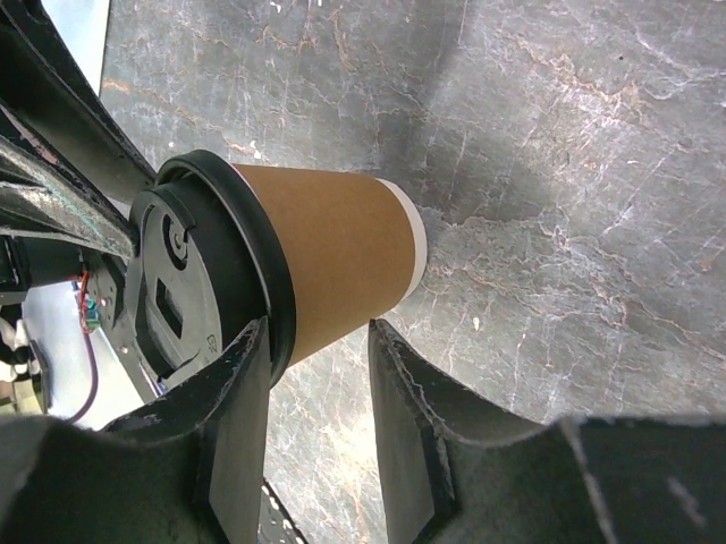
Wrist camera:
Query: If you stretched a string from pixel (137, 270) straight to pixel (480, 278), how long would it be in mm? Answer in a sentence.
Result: Pixel (137, 270) and pixel (480, 278) are 135 mm apart.
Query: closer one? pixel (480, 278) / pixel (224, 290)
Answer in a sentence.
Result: Of pixel (480, 278) and pixel (224, 290), the shallower in depth is pixel (224, 290).
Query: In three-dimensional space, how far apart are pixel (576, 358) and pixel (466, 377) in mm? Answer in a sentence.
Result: In the real scene, pixel (576, 358) and pixel (466, 377) are separated by 49 mm, point to point.
